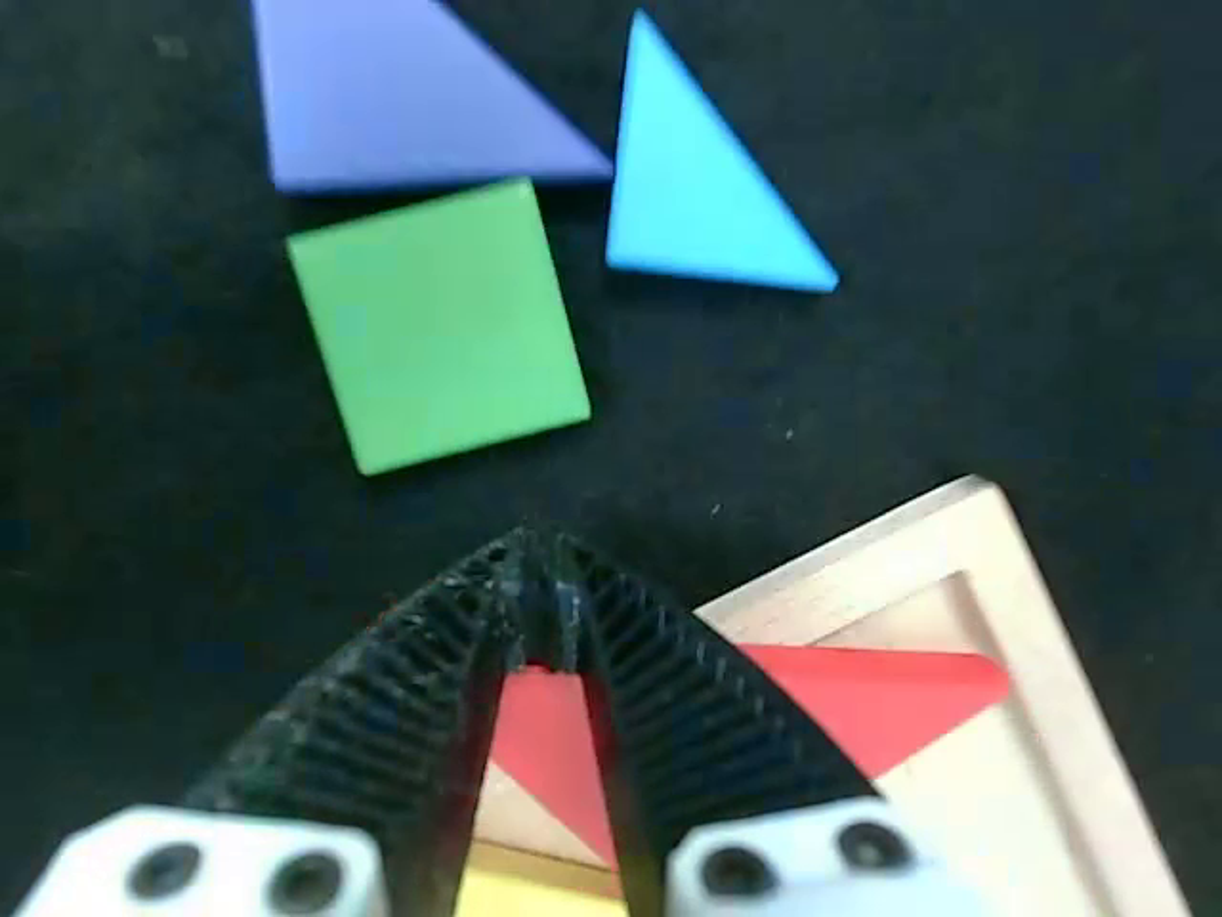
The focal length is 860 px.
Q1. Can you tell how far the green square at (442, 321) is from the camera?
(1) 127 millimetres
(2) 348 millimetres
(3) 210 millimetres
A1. 1

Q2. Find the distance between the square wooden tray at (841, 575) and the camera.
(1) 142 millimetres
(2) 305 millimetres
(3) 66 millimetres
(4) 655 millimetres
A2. 1

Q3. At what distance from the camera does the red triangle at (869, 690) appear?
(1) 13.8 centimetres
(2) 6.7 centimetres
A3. 1

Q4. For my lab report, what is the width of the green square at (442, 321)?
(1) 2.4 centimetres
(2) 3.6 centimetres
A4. 2

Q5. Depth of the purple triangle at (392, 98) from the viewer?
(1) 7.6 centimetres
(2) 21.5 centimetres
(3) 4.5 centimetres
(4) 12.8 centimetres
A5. 4

